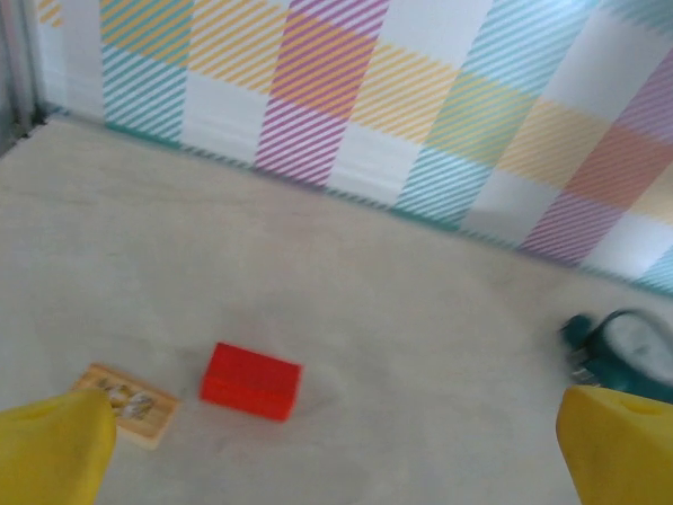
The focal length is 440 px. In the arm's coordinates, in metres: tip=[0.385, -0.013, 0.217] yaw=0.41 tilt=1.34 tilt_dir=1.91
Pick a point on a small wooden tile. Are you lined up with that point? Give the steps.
Small wooden tile: pixel (129, 402)
Going straight down, the gripper lands: below the image
Gap right in the image ≈ -0.071 m
Gap up in the image ≈ 0.096 m
Image right, in the arm's axes = (cos(yaw), sin(yaw)) = (cos(0.41), sin(0.41)) = (0.917, 0.399)
Image up, in the arm's axes = (-sin(yaw), cos(yaw)) = (-0.399, 0.917)
Move = gap right × image right + gap up × image up = -0.071 × (0.917, 0.399) + 0.096 × (-0.399, 0.917) = (-0.103, 0.060) m
Goal = tip + move = (0.385, -0.013) + (-0.103, 0.060) = (0.282, 0.047) m
Distance to move = √((-0.103)² + 0.060²) = 0.119 m
Lined up (within 0.02 m)? 0.119 ≥ 0.02, so no
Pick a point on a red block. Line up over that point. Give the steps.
Red block: pixel (250, 382)
Going straight down, the gripper lands: below the image
Gap right in the image ≈ -0.001 m
Gap up in the image ≈ 0.114 m
Image right, in the arm's axes = (cos(yaw), sin(yaw)) = (cos(0.41), sin(0.41)) = (0.917, 0.399)
Image up, in the arm's axes = (-sin(yaw), cos(yaw)) = (-0.399, 0.917)
Move = gap right × image right + gap up × image up = -0.001 × (0.917, 0.399) + 0.114 × (-0.399, 0.917) = (-0.046, 0.104) m
Goal = tip + move = (0.385, -0.013) + (-0.046, 0.104) = (0.339, 0.091) m
Distance to move = √((-0.046)² + 0.104²) = 0.114 m
Lined up to begin with (within 0.02 m)? 0.114 ≥ 0.02, so no
